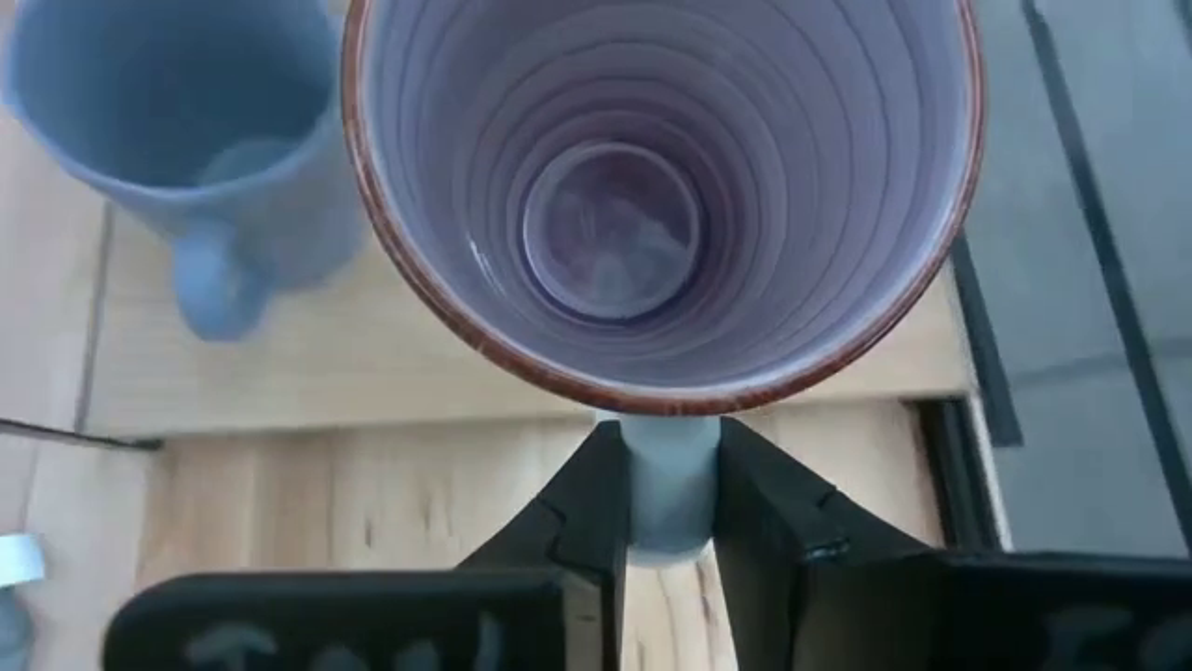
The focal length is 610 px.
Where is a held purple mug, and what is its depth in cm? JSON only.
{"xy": [663, 205], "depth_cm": 16.1}
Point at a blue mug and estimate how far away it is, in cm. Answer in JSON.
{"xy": [177, 138], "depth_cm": 22.6}
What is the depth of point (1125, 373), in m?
1.50
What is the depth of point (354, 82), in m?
0.08
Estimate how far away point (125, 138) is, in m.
0.19
